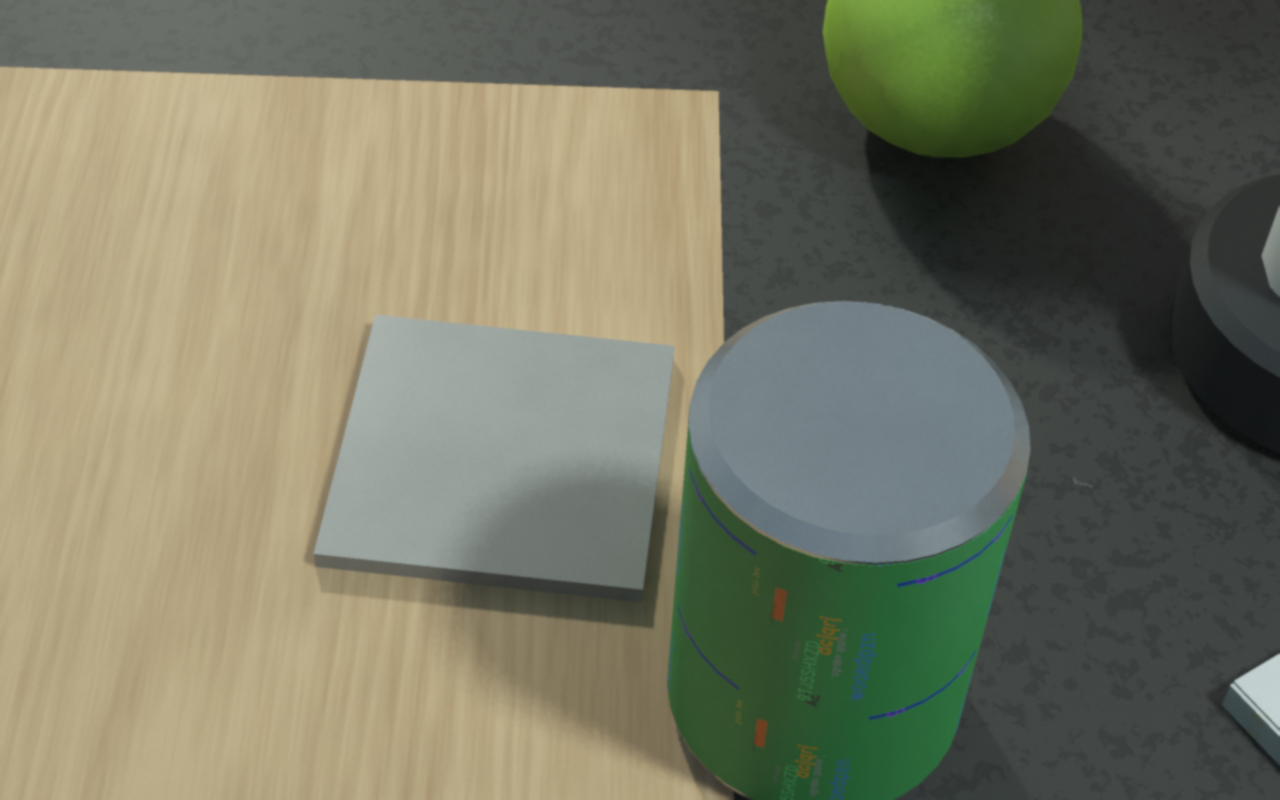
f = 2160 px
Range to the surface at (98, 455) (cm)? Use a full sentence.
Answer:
The camera sees the surface at (98, 455) at a depth of 59.1cm.
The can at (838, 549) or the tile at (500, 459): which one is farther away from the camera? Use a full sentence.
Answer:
Out of the can at (838, 549) and the tile at (500, 459), the one further from the camera is the tile.
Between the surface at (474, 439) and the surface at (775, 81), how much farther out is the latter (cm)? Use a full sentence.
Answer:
The surface at (775, 81) is more remote from the camera than the surface at (474, 439) by 11.2cm.
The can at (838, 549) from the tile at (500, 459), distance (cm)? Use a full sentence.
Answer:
The distance of the can at (838, 549) from the tile at (500, 459) is about 16.4cm.
